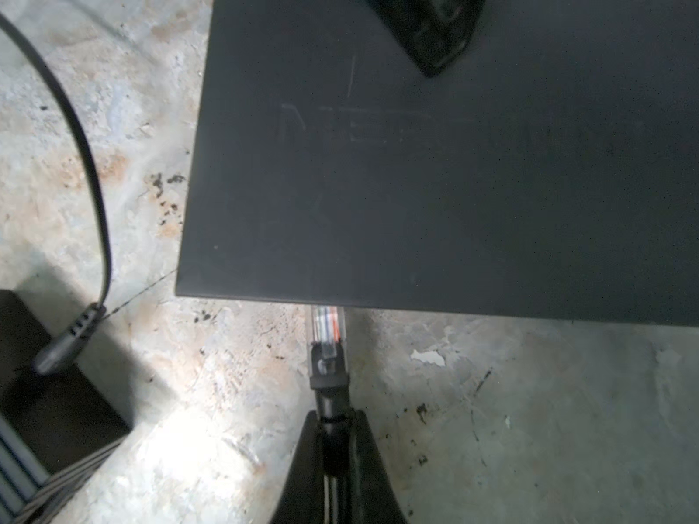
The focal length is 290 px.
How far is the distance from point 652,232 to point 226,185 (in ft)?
0.423

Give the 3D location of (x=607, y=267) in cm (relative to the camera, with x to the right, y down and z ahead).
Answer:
(7.5, 0.1, 9.0)

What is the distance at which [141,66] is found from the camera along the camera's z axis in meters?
0.116

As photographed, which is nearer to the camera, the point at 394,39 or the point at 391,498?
the point at 391,498

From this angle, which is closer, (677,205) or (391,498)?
(391,498)

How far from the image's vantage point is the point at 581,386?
0.346ft

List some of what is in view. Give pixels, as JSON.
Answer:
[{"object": "plug", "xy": [326, 325]}]

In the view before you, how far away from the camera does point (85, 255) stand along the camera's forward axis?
104mm

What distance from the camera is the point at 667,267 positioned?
91 millimetres

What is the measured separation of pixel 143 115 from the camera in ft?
0.371

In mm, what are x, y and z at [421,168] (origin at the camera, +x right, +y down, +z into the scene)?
(22, -28, 93)

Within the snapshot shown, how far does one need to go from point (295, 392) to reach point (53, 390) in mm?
73

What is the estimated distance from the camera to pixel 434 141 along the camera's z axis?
0.095m

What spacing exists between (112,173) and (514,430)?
0.556 ft

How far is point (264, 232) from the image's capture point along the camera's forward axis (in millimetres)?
86

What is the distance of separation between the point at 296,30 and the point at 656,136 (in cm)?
12.0

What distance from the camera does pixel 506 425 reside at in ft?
0.336
